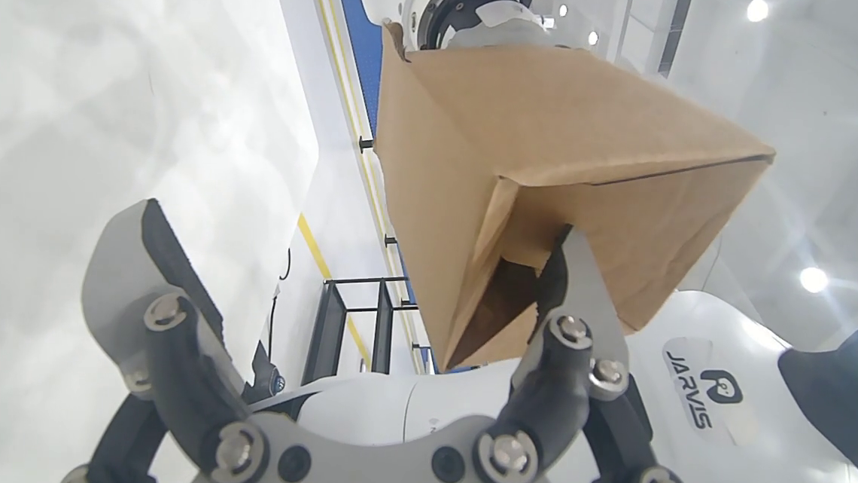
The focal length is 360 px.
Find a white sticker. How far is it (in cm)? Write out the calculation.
Pixel: (717, 410)
Edge pixels: (681, 338), (734, 443)
Size in pixels = √((734 - 681)² + (443 - 338)²) = 118 px
Physical size ≈ 9.7 cm
Distance = focal length × physical size / size in pixels = 360 × 9.7 / 118 = 29.6 cm
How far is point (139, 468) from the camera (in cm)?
7.1
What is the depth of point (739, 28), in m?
3.133
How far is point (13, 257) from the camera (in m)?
0.178
